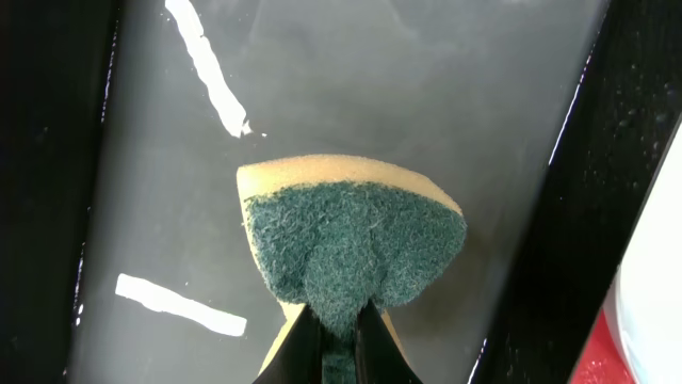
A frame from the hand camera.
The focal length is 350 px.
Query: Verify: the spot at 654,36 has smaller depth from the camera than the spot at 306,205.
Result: No.
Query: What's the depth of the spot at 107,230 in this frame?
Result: 5.6in.
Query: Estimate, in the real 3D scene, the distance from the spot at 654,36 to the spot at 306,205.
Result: 4.6in.
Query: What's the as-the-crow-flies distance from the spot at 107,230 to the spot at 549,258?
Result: 6.8in.
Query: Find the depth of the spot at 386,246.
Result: 3.4in.
